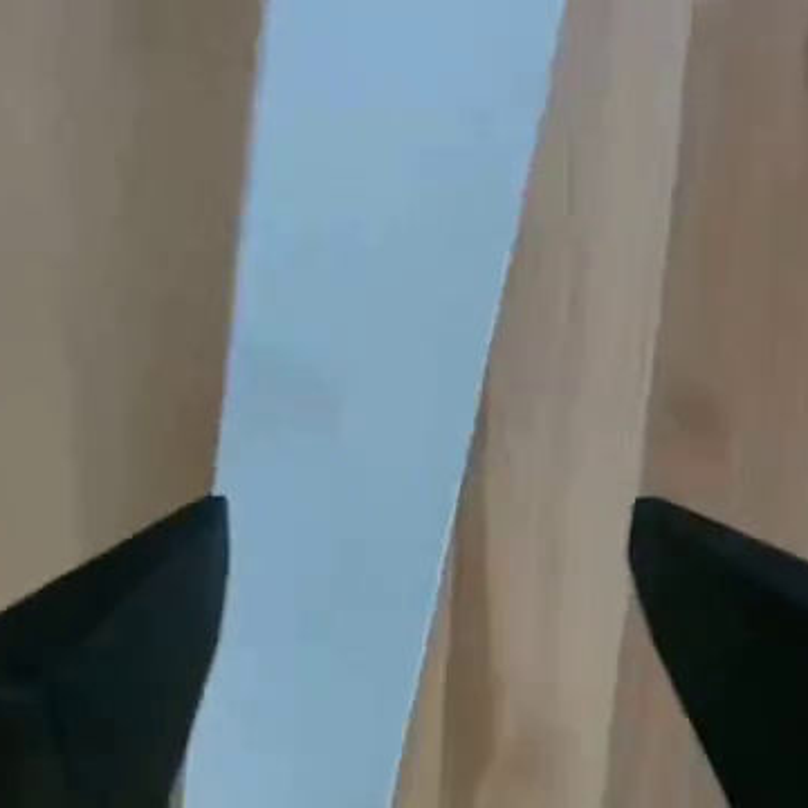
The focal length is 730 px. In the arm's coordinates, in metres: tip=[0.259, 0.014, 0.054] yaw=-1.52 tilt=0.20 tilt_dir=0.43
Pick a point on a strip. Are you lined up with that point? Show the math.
Strip: at (366, 337)
Where the gripper would land: (431, 433)
Gap right in the picture: about -0.016 m
Gap up in the picture: about 0.023 m
Picture right, in the arm's axes = (cos(yaw), sin(yaw)) = (cos(-1.52), sin(-1.52)) = (0.051, -0.999)
Picture up, in the arm's axes = (-sin(yaw), cos(yaw)) = (0.999, 0.051)
Move = gap right * picture right + gap up * picture up = -0.016 * (0.051, -0.999) + 0.023 * (0.999, 0.051) = (0.022, 0.017) m
Target = tip + move = (0.259, 0.014) + (0.022, 0.017) = (0.281, 0.031) m
Distance to move = sqrt(0.022^2 + 0.017^2) = 0.028 m
Lined up (within 0.02 m)? 0.028 >= 0.02, so no
